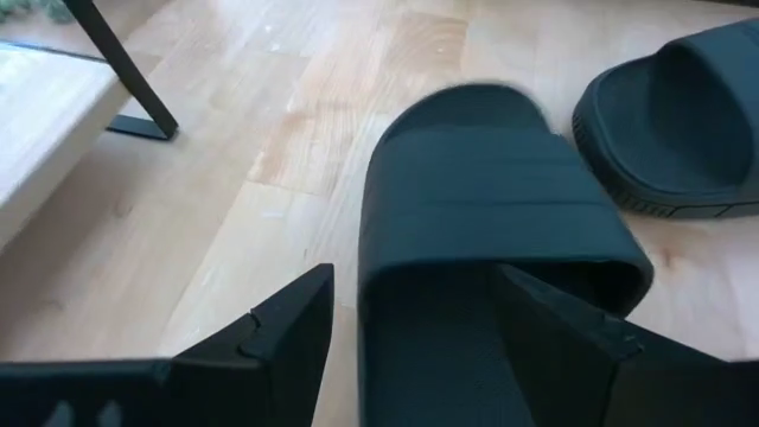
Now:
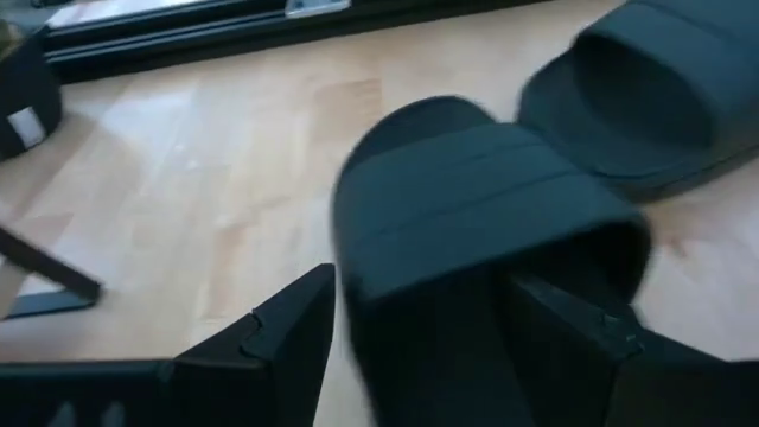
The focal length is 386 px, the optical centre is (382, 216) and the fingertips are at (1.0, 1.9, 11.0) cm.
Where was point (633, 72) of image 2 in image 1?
[703, 97]
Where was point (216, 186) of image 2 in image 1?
[292, 74]
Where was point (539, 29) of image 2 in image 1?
[640, 23]
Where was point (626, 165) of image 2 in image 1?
[656, 178]
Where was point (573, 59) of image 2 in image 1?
[653, 66]
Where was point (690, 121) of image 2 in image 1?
[731, 158]
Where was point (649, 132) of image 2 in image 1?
[691, 156]
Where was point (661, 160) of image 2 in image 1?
[689, 184]
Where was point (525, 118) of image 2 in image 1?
[587, 110]
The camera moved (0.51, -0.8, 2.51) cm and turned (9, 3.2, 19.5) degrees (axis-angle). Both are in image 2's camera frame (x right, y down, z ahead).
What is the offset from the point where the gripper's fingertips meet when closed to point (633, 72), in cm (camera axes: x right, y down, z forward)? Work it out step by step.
Same point in image 1: (703, 97)
Lens distortion: small
With the camera's turn undone = (703, 97) rotated by (-9, -3.2, -19.5) degrees = (611, 76)
Parallax in x = 611 - 633 = -22 px
Pixels from centre = 611 - 382 = 229 px
Depth = (focal length · move right - pixels from centre · move ahead) / parallax = (386 · 0.51 - 229 · 2.51) / (-22) = (196.86 - 574.79) / (-22) = -377.93 / (-22) = 17.2 cm
Right of the camera ≈ 11.4 cm
Down from the camera ≈ -6.5 cm
From the fingertips = (right, down, depth) - fingertips = (11.4, -6.5, 17.2) - (1.0, 1.9, 11.0) = (10.4, -8.4, 6.2) cm
Between the fingers? no
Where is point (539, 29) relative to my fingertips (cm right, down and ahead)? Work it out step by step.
Same point in image 1: (640, 23)
Lens distortion: small
With the camera's turn undone = (640, 23) rotated by (-9, -3.2, -19.5) degrees = (532, 35)
Parallax in x = 532 - 539 = -7 px, too small to triangulate
Estimated depth ≈ 28.8 cm
Right of the camera ≈ 11.8 cm
Down from the camera ≈ -14.2 cm
From the fingertips = (right, down, depth) - fingertips = (11.8, -14.2, 28.8) - (1.0, 1.9, 11.0) = (10.8, -16.1, 17.8) cm
Between the fingers? no
